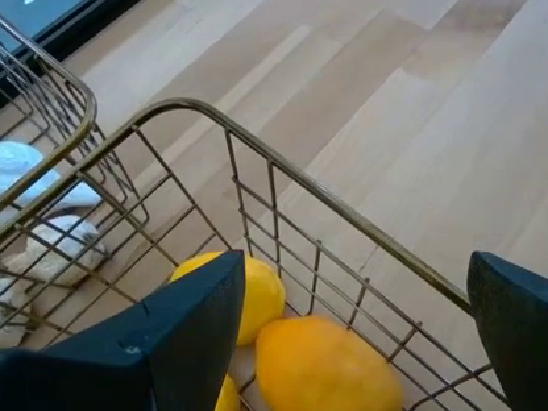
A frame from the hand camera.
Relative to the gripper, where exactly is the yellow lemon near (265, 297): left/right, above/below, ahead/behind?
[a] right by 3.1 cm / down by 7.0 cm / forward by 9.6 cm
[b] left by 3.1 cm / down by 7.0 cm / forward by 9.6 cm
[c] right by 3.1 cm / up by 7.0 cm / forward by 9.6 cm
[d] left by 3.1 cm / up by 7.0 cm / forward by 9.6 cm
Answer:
b
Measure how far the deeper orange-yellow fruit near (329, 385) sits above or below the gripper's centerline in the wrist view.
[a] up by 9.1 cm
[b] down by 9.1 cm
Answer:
b
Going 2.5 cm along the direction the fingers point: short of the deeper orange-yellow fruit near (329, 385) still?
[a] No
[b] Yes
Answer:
b
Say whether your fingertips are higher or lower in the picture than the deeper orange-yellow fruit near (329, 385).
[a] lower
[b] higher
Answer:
b
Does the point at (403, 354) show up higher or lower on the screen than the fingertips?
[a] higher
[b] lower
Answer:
b
